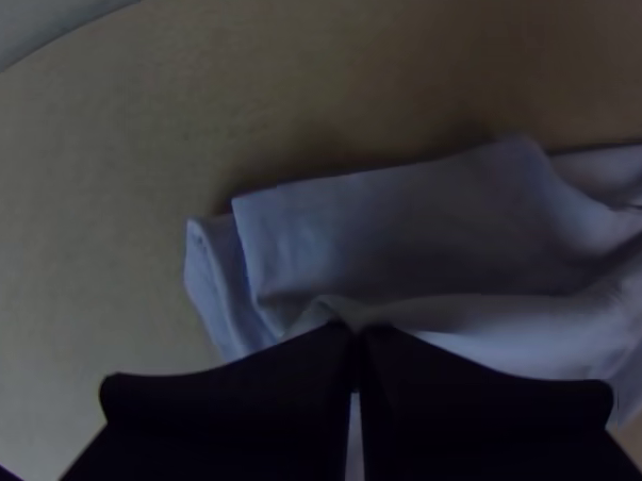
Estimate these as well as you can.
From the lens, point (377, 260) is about 0.18 metres away.
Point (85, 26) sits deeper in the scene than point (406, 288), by 0.05 metres.
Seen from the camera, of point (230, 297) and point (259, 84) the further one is point (259, 84).
